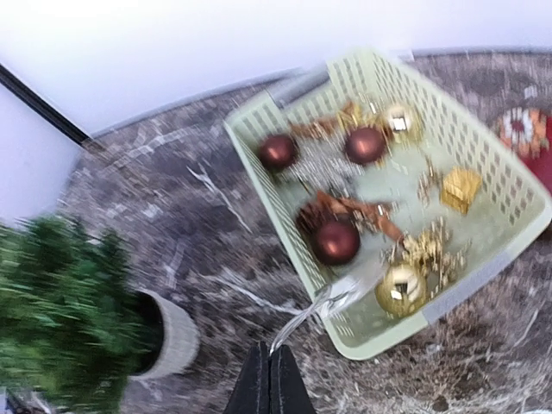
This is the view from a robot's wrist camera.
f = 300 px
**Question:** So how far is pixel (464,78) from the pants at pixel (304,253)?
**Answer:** I don't see any pants in this image.

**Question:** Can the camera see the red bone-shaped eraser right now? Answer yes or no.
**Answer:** no

